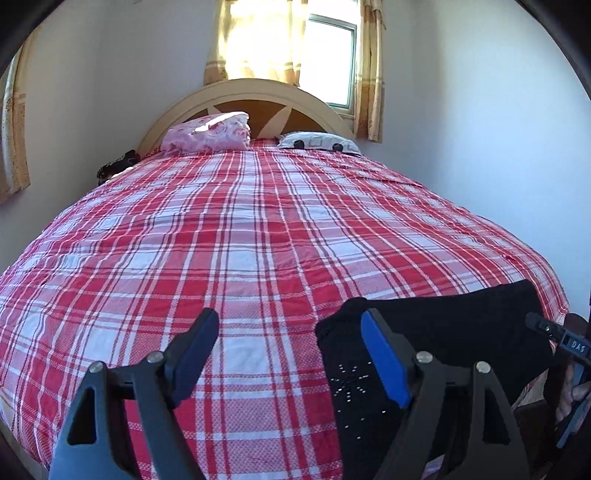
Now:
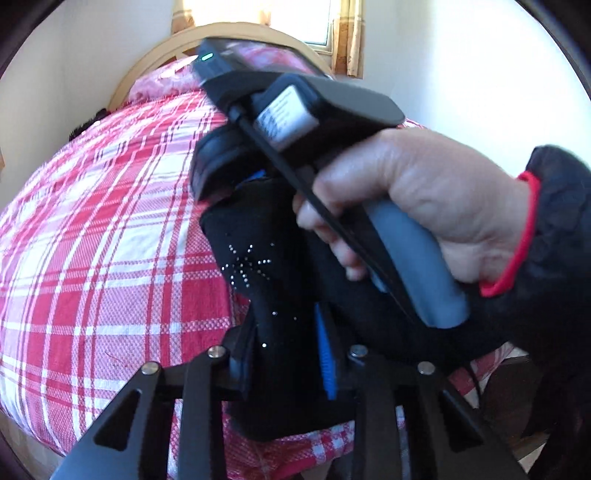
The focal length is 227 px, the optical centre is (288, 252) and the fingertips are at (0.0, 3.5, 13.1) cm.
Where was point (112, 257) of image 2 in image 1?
[222, 368]
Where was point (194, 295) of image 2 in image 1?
[314, 405]
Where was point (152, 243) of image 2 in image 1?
[261, 357]
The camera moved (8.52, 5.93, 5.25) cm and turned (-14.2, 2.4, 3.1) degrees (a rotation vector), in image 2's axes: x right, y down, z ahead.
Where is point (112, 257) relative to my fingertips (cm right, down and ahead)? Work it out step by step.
Same point in image 1: (222, 368)
Lens distortion: too large to triangulate
Depth ≈ 15.1 cm
Right of the camera ≈ -15.1 cm
Down from the camera ≈ 0.4 cm
Offset = (right, down, depth) - fingertips = (-15.1, 0.4, 15.1) - (0.0, 3.5, 13.1) = (-15.1, -3.1, 2.0) cm
Is that point where the fingertips would close? no
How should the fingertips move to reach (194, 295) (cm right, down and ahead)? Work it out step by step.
Same point in image 1: (314, 405)
Lens distortion: too large to triangulate
Depth ≈ 14.1 cm
Right of the camera ≈ -6.4 cm
Down from the camera ≈ 2.9 cm
Offset = (right, down, depth) - fingertips = (-6.4, 2.9, 14.1) - (0.0, 3.5, 13.1) = (-6.4, -0.6, 1.0) cm
Is that point where the fingertips would close? no
